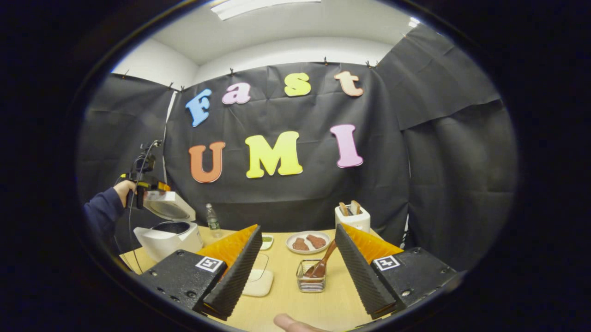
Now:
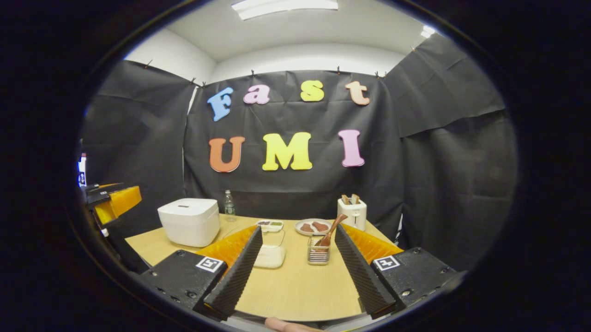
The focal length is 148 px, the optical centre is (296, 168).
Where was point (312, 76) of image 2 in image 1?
[296, 69]
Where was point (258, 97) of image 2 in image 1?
[238, 96]
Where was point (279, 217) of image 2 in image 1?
[269, 230]
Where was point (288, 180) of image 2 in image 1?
[277, 188]
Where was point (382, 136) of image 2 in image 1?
[380, 130]
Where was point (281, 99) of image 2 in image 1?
[263, 96]
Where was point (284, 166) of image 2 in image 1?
[271, 171]
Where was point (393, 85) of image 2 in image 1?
[387, 74]
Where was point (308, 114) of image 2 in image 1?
[294, 110]
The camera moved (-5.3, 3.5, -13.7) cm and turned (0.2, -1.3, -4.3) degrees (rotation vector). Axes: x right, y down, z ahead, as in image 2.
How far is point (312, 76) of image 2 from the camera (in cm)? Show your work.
In image 1: (296, 69)
Lens distortion: too large to triangulate
Depth ≈ 109.5 cm
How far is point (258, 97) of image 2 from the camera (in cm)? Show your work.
In image 1: (238, 96)
Lens distortion: too large to triangulate
Depth ≈ 109.7 cm
